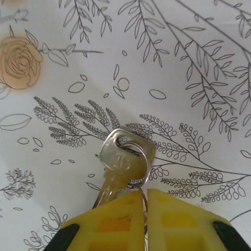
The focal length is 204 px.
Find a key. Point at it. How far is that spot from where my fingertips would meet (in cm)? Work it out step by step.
Where the fingertips would meet: at (146, 200), depth ~ 9.4 cm
Key: at (118, 161), depth ~ 9.9 cm
Ahead = object depth - fingertip depth = 9.9 - 9.4 = 0.5 cm
Right of the fingertips ~ -1.3 cm
Down from the fingertips ~ -1.7 cm
Straight-line distance = sqrt(ahead**2 + right**2 + down**2) = sqrt(0.5**2 + (-1.3)**2 + (-1.7)**2) = 2.2 cm
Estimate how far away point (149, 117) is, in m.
0.10
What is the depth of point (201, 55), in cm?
8.7
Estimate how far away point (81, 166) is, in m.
0.10
